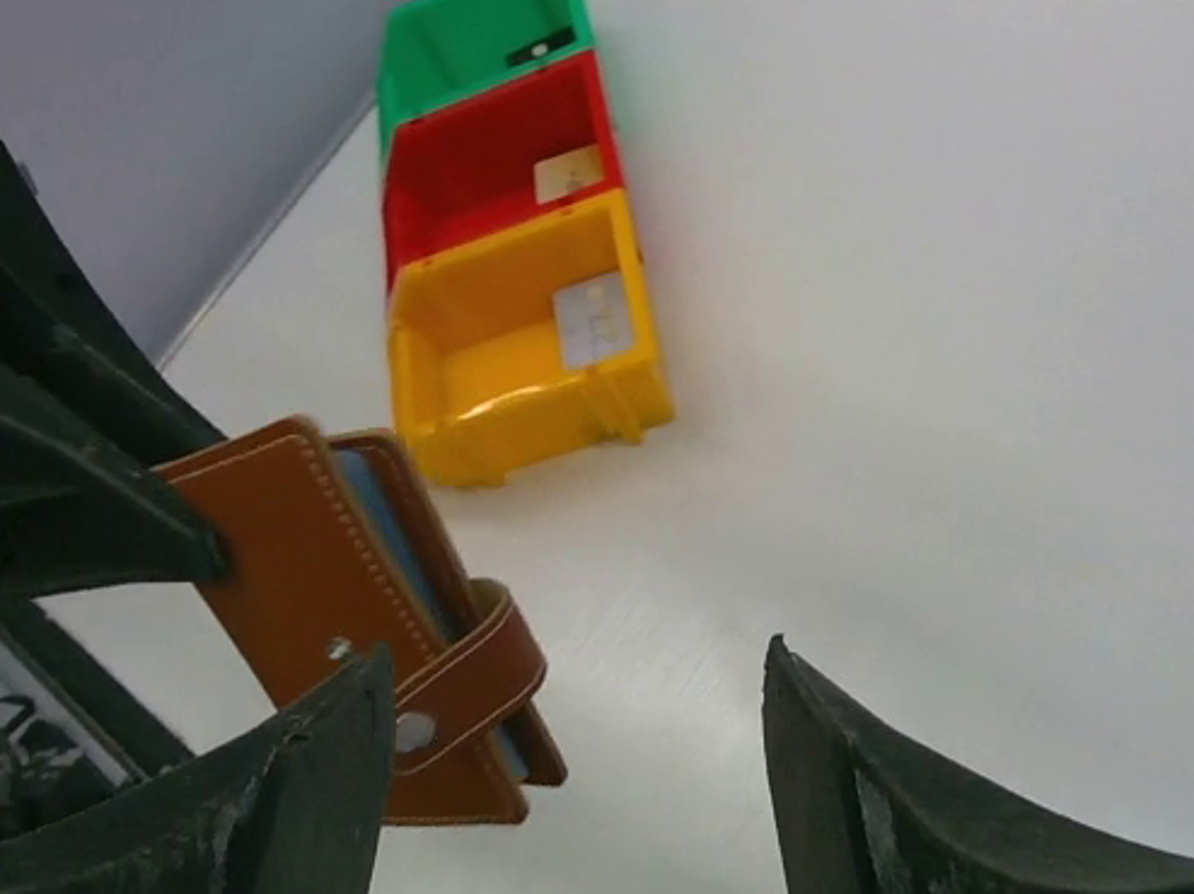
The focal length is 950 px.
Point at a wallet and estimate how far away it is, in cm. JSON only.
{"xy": [344, 561], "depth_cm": 20.6}
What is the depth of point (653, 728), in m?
0.492
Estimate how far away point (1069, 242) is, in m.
0.521
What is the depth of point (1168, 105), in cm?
53.3
